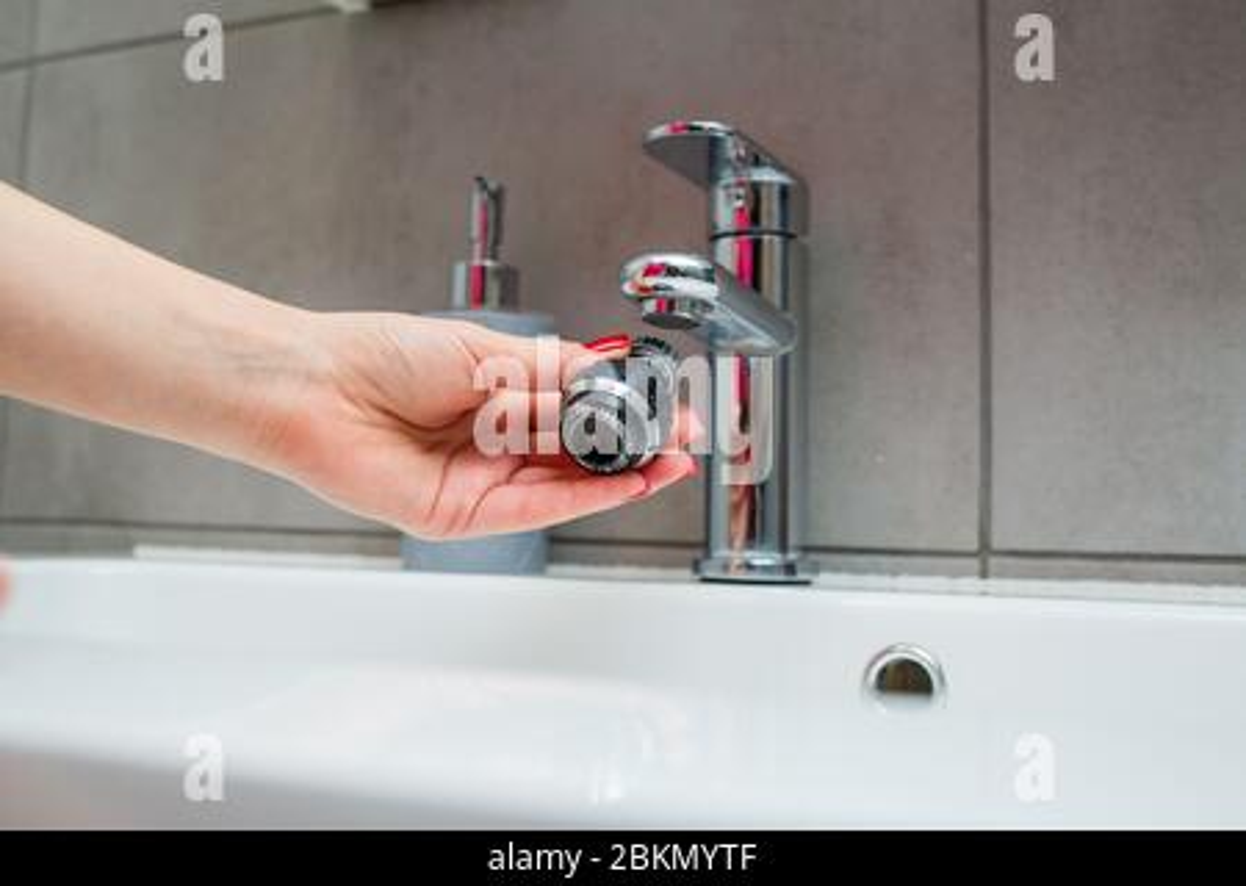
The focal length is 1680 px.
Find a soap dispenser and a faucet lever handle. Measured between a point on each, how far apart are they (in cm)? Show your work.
Soap dispenser: at (502, 317), depth ≈ 69.6 cm
Faucet lever handle: at (732, 178), depth ≈ 65.1 cm
Gap in the image plane ≈ 10.5 cm
Depth gap = 69.6 − 65.1 = 4.5 cm
Distance = √(gap in the image plane² + depth gap²) = √(10.5² + 4.5²) = 11.4 cm
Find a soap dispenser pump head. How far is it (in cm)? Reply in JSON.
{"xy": [483, 256], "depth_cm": 70.9}
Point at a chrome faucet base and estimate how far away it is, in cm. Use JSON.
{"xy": [757, 568], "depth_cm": 64.7}
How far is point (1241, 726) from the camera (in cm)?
56.8
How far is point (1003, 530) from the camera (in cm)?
66.9
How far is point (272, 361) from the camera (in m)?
0.561
